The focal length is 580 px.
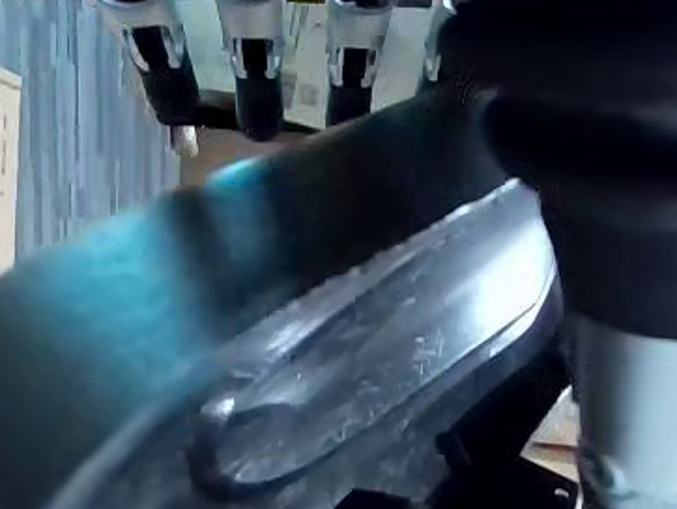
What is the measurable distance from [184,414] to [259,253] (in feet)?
0.18

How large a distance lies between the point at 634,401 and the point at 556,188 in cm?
2.6

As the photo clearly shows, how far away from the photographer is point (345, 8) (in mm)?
129

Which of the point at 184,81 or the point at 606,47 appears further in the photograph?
the point at 184,81

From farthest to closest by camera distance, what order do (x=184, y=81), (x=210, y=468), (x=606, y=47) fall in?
(x=184, y=81), (x=210, y=468), (x=606, y=47)

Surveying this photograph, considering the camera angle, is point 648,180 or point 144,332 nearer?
point 648,180

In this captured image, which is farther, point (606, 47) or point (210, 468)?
point (210, 468)

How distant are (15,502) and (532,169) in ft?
0.25

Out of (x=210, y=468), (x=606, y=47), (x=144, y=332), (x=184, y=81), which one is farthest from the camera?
(x=184, y=81)

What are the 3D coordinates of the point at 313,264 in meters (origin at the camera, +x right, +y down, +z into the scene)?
(-0.004, 0.002, 0.089)

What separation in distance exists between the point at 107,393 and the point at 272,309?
25 millimetres

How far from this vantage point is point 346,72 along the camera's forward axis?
155 millimetres

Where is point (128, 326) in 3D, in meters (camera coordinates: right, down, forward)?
(-0.030, 0.010, 0.081)

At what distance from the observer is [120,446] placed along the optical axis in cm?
7.5

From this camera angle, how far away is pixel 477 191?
0.11m

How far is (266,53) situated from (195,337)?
0.355ft

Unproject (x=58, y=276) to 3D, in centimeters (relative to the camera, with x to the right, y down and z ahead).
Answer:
(-4.2, 0.3, 8.5)

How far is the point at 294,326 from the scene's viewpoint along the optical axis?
0.10 m

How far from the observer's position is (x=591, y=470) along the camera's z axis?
0.08 m

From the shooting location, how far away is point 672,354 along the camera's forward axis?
0.06m

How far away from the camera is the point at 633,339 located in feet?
0.20

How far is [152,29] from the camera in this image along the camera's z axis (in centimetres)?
14.5
